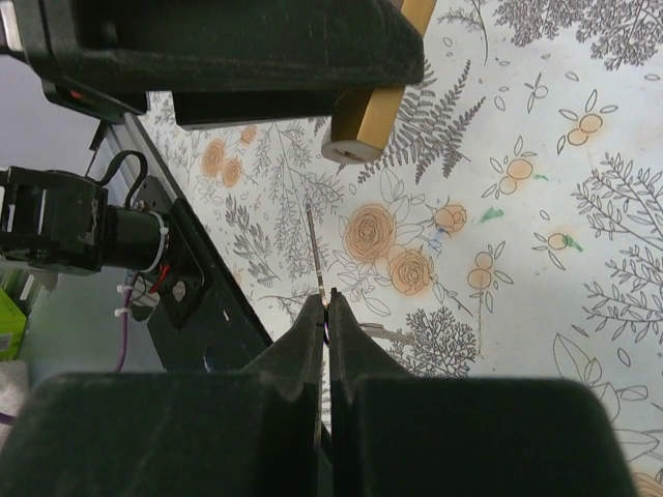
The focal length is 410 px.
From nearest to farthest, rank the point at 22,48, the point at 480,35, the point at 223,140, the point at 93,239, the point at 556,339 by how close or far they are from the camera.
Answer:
the point at 22,48 → the point at 556,339 → the point at 480,35 → the point at 93,239 → the point at 223,140

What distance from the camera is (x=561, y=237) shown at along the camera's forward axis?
0.194 metres

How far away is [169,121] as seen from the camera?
1.589 ft

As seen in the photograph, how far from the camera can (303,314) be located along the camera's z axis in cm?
12.2

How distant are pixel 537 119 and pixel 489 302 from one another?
98 millimetres

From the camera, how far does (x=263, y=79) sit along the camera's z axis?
0.306 ft

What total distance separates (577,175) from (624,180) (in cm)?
1.9

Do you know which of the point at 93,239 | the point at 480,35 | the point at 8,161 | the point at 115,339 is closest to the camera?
the point at 480,35

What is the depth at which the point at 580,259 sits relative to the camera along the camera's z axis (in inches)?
7.37

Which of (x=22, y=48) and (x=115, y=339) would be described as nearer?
(x=22, y=48)

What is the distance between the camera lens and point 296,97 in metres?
0.159

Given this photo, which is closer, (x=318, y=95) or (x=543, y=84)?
(x=318, y=95)

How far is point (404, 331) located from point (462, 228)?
0.226 ft

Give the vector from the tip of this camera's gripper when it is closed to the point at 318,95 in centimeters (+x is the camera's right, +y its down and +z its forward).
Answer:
(-0.4, -8.1, 0.9)

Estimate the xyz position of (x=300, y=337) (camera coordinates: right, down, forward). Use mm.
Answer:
(-8, 21, 102)

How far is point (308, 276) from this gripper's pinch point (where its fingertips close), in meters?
0.149

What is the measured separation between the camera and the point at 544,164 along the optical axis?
0.204 m

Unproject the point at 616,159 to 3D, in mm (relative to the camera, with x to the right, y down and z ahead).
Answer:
(130, -42, 184)

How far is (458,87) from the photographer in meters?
0.241

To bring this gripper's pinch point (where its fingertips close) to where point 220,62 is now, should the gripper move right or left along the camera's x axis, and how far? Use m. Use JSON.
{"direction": "left", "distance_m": 0.023}

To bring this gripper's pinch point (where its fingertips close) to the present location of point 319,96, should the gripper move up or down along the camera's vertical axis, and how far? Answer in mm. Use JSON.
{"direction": "up", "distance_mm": 80}

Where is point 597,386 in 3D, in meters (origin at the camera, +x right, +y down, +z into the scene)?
(0.116, 0.058, 0.176)

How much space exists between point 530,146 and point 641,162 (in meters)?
0.049

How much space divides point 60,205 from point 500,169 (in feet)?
1.100

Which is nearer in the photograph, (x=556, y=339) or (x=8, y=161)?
(x=556, y=339)

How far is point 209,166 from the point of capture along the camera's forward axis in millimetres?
409

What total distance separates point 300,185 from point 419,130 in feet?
0.338
